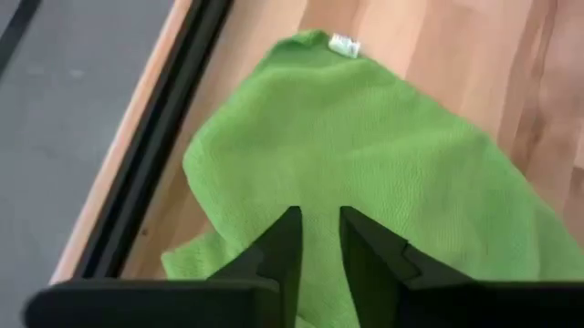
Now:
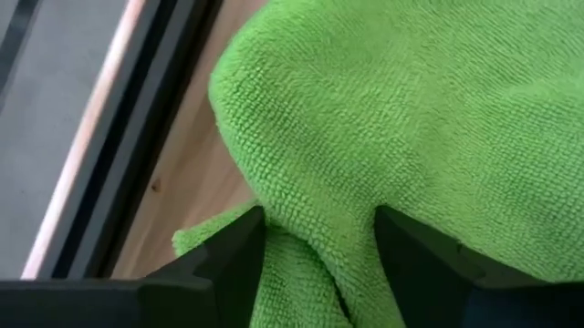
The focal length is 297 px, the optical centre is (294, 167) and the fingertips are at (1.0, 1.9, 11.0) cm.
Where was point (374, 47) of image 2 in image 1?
[278, 133]
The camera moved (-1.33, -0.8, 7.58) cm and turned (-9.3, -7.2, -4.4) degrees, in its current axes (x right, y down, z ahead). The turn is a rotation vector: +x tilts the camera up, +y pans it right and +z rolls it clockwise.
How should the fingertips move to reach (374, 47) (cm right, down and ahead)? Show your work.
In image 1: (278, 133)
Lens distortion: small
Corrected for the turn = (278, 133) rotated by (9.3, 7.2, 4.4) degrees = (320, 83)
Parallax in x = 320 - 374 = -54 px
Pixels from centre = 320 - 294 = 26 px
Depth = (focal length × move right - pixels from centre × move ahead) / parallax = (297 × (-1.33) - 26 × 7.58) / (-54) = (-395.01 - 197.08) / (-54) = -592.09 / (-54) = 11.0 cm
Right of the camera = (x - centre x) × depth / focal length = (374 - 294) × 11.0 / 297 = 3.0 cm
Down from the camera = (y - centre y) × depth / focal length = (47 - 167) × 11.0 / 297 = -4.4 cm
From the fingertips = (right, down, depth) - fingertips = (3.0, -4.4, 11.0) - (1.0, 1.9, 11.0) = (2.0, -6.3, 0.0) cm
Between the fingers? no
